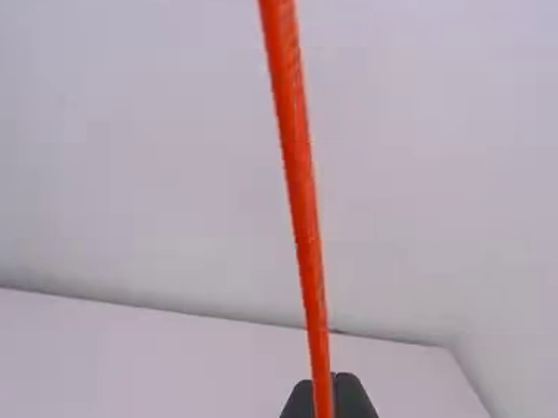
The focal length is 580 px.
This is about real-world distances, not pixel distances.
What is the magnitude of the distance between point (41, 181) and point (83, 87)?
3.96 inches

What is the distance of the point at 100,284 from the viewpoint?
0.628 m

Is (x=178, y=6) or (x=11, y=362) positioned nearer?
(x=178, y=6)

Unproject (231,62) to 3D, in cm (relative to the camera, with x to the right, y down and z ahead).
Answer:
(-4.1, -13.0, 51.3)

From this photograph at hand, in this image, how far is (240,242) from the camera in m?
0.656

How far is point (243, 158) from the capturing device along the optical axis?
58.3cm

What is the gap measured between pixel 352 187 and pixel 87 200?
28.4cm

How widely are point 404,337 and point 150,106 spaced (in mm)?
571

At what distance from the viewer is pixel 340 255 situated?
72.9cm

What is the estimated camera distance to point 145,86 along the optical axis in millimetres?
501

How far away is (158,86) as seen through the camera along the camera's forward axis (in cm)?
50.6

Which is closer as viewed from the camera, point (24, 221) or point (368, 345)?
point (24, 221)

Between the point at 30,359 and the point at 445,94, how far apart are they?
0.483 metres

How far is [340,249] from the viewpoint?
0.721 meters

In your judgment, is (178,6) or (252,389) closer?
(178,6)

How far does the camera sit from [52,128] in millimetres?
500

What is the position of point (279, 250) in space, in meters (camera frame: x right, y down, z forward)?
(0.001, 0.049, 0.686)

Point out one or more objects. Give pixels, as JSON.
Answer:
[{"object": "ribbed strap", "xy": [289, 102]}]
